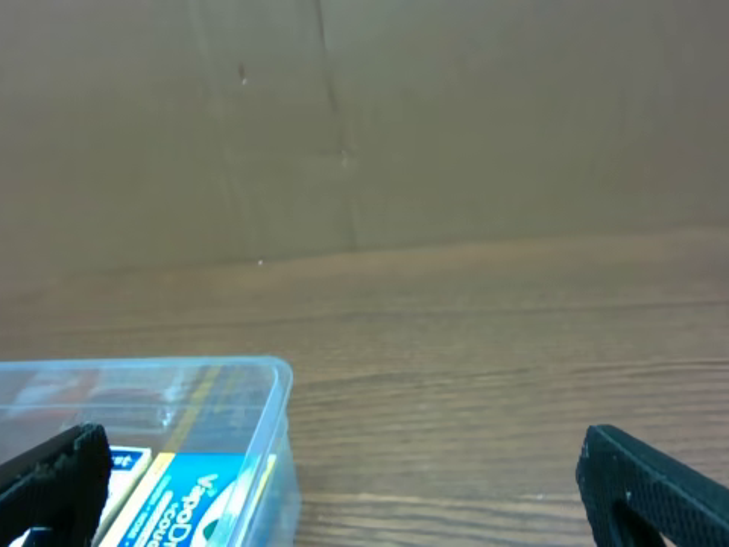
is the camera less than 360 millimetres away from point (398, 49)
No

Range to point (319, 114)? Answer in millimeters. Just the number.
567

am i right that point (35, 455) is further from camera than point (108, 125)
No

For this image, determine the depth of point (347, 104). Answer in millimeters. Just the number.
558

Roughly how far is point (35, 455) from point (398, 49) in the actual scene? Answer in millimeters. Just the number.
534

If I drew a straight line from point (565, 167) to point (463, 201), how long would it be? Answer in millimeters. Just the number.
117

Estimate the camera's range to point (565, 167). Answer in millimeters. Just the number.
566

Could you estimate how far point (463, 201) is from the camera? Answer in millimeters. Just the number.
596

